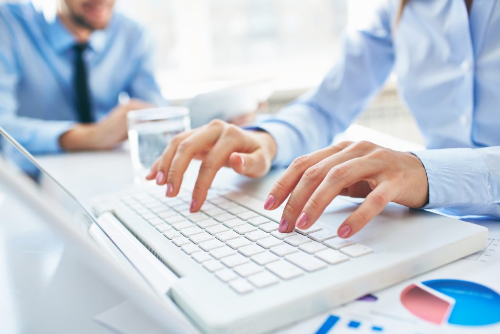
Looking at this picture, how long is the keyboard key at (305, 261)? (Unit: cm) 3.0
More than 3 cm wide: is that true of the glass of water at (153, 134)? yes
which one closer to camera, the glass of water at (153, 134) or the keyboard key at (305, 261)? keyboard key
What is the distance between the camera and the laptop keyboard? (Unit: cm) 50.4
